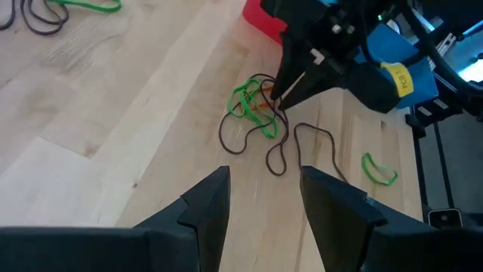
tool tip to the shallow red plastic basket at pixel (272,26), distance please 35.3 cm.
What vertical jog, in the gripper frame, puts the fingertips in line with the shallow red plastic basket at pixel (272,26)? 9.2 cm up.
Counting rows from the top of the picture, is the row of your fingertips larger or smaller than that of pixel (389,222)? Smaller.
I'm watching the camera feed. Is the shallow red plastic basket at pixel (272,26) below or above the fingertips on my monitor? Above.
